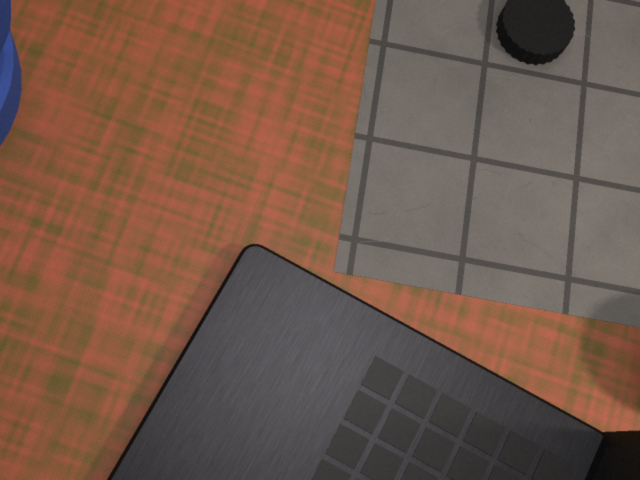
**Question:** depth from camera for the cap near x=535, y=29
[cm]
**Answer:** 57.7

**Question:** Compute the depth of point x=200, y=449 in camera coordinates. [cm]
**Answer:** 49.0

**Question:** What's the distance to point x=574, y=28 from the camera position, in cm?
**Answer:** 58.1

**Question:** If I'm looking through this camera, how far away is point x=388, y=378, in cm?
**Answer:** 51.0

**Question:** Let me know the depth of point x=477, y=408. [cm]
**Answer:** 51.2

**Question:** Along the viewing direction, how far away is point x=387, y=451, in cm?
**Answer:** 50.0

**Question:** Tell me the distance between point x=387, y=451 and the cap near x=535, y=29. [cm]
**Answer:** 24.9

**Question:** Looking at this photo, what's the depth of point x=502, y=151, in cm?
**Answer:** 56.7

